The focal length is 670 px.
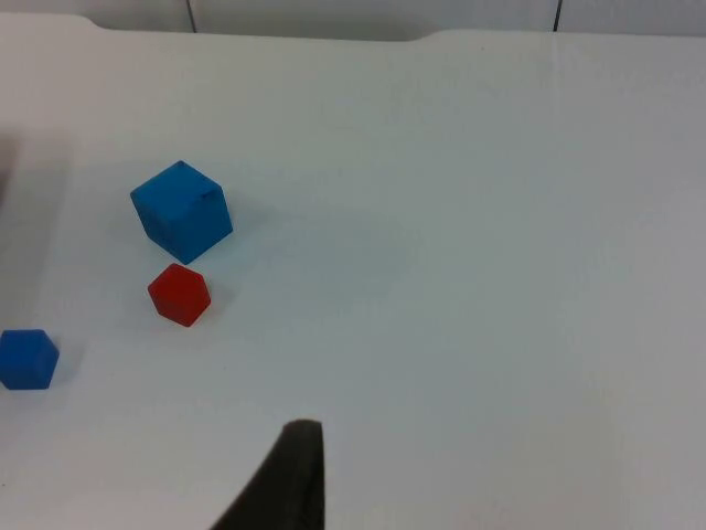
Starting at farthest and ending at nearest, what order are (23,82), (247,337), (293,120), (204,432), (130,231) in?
1. (23,82)
2. (293,120)
3. (130,231)
4. (247,337)
5. (204,432)

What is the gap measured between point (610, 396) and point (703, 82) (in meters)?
0.38

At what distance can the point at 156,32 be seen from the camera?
0.75 meters

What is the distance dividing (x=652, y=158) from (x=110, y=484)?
19.39 inches

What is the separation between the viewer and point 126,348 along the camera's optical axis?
18.70 inches

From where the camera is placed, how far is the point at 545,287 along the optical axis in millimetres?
494

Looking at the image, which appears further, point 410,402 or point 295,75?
point 295,75

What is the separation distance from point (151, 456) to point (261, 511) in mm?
367

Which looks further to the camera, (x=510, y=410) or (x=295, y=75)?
(x=295, y=75)

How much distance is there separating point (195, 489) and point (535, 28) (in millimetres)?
591

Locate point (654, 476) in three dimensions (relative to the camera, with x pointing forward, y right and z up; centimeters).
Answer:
(39.8, 17.8, -11.3)

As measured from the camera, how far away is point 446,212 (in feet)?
1.80

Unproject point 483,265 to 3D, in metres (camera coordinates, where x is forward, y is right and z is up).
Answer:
(0.510, 0.100, 0.014)

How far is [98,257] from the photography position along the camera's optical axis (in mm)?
532

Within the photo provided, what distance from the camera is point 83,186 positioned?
1.927ft

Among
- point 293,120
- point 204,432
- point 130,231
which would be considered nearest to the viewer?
point 204,432

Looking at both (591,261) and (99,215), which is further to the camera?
(99,215)

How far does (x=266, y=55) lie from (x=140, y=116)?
0.491ft

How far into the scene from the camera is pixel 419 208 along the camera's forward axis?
553 mm

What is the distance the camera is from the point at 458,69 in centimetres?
67.9

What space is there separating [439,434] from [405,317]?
0.09m

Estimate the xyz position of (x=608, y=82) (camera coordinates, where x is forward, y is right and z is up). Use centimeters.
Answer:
(65.3, 24.7, 19.4)

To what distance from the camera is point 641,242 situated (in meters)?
0.52
